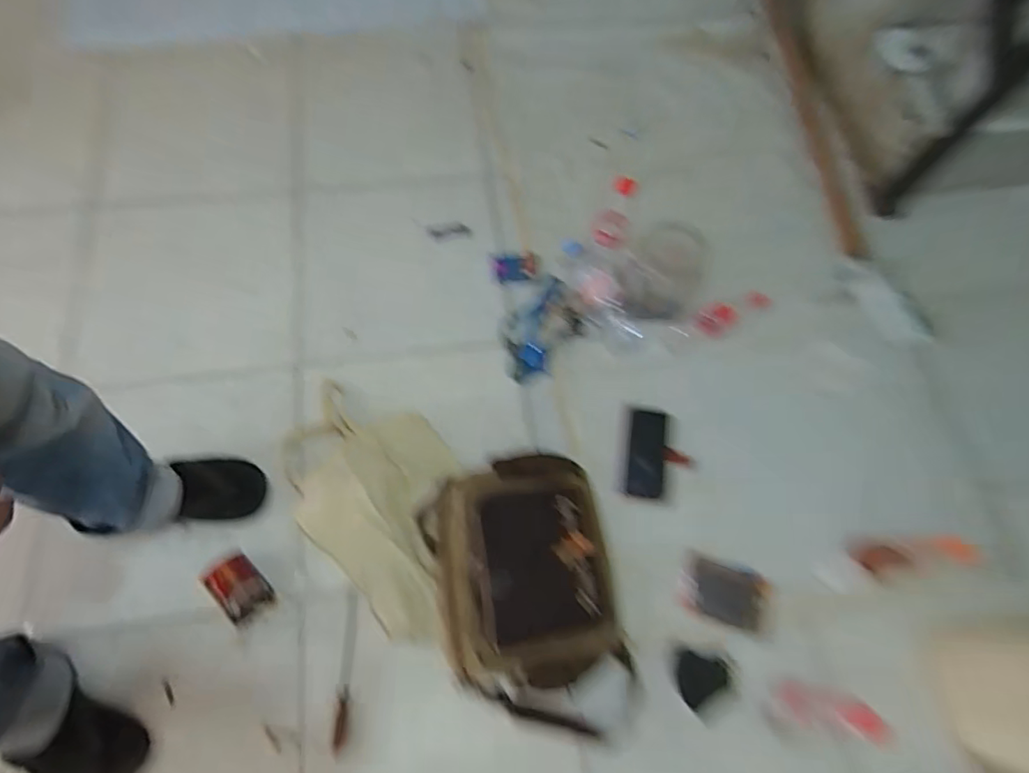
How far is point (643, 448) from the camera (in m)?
0.975
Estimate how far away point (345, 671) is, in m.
0.824
